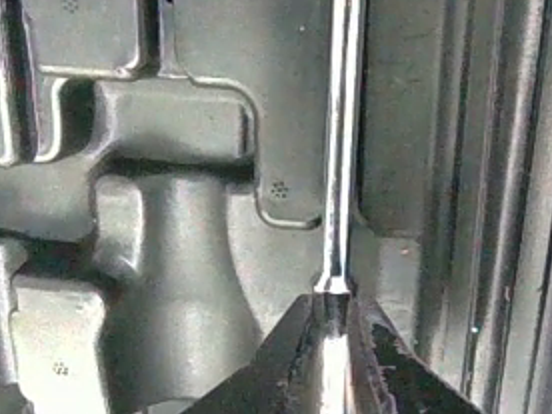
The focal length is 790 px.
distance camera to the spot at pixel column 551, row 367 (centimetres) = 14.7
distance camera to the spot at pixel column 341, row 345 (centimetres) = 14.8
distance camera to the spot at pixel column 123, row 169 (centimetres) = 17.0
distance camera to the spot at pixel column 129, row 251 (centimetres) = 17.4
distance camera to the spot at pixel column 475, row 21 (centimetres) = 12.8
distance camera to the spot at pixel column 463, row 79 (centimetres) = 13.2
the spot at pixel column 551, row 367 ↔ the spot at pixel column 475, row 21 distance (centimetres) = 6.8
